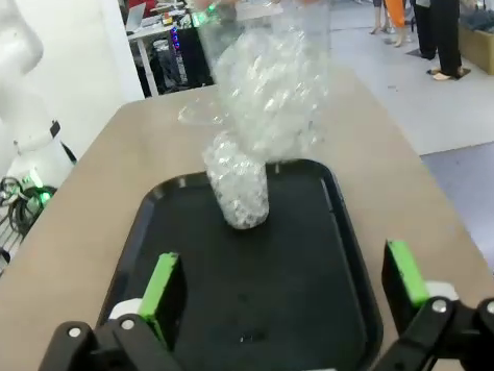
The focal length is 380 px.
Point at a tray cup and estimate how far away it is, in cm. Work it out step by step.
Location: (239, 186)
Edges: (213, 188), (264, 168)
Apparent size = sqrt((264 - 213)^2 + (188 - 168)^2) = 55 px
Actual size ≈ 5.9 cm
Distance = focal length * actual size / apparent size = 380 * 5.9 / 55 = 40.8 cm
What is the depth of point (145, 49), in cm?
301.1
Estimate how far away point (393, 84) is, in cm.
300.7
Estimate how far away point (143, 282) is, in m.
0.371
